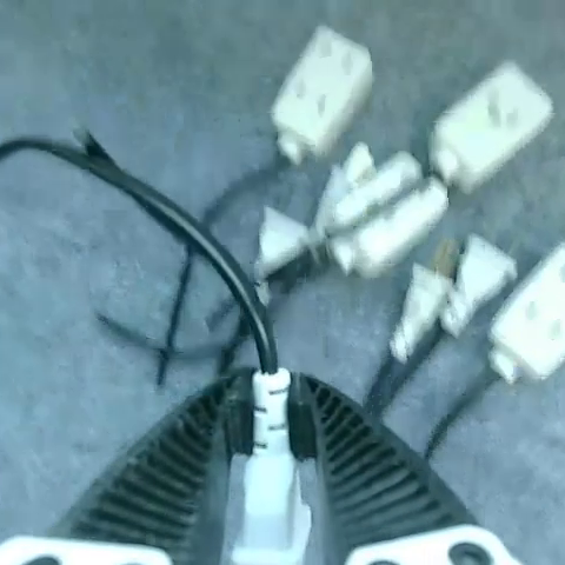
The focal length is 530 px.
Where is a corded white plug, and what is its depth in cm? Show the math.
Location: (483, 130)
Opposite edges: (438, 171), (535, 84)
Span in the image = √((535 - 438)² + (171 - 84)²) = 130 px
Physical span ≈ 5.7 cm
Distance from the camera = focal length · physical span / span in the image = 530 · 5.7 / 130 = 23.2 cm
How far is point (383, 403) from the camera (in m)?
0.249
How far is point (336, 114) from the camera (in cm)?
25.1
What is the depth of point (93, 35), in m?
0.291
